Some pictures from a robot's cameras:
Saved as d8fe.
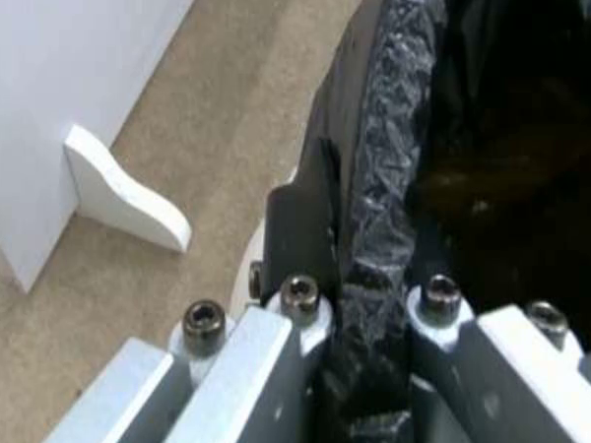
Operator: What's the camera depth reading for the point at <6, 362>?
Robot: 51.8 centimetres
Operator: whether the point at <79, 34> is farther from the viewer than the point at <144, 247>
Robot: nope
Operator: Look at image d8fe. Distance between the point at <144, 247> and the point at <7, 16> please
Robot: 25.7 centimetres
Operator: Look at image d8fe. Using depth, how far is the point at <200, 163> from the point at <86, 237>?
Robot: 16.0 centimetres
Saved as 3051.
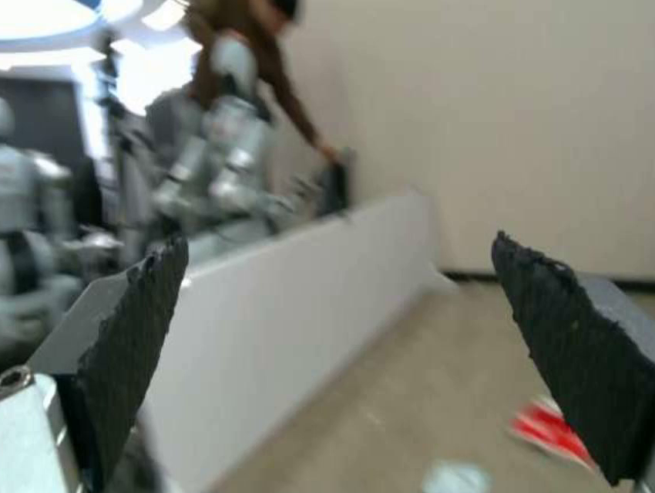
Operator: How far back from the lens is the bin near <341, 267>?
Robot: 136.2 centimetres
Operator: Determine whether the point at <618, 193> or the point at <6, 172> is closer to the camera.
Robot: the point at <618, 193>
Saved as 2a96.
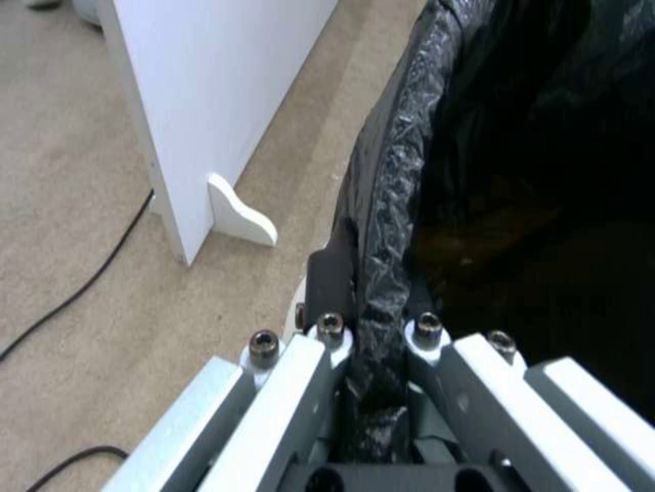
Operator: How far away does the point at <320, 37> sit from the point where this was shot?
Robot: 127.2 centimetres
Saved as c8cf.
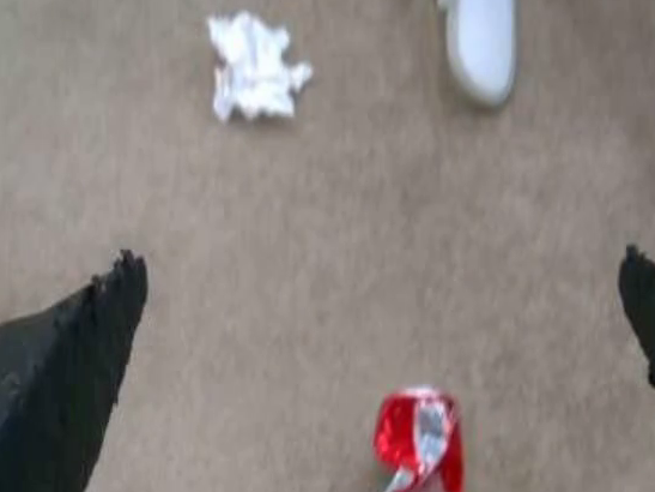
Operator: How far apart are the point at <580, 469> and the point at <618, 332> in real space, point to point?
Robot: 10.2 centimetres
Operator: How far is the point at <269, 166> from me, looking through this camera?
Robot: 56.6 centimetres
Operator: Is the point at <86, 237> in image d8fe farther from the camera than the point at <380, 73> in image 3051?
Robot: nope
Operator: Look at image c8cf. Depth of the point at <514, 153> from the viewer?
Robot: 56.4 centimetres
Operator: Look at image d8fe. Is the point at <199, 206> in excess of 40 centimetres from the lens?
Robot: yep
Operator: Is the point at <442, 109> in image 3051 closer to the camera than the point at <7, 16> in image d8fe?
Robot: nope
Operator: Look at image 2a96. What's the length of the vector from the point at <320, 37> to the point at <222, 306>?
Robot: 94.9 centimetres
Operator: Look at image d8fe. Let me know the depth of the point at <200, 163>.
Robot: 65.5 centimetres
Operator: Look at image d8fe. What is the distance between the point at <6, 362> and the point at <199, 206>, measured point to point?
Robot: 24.9 centimetres
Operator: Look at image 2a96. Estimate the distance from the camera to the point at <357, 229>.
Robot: 11.7 centimetres
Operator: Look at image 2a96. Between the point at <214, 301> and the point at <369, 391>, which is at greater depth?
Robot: the point at <214, 301>
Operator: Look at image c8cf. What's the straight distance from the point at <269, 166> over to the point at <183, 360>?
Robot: 17.1 centimetres
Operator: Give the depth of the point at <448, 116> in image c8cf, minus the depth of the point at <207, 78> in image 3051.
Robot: -121.1 centimetres
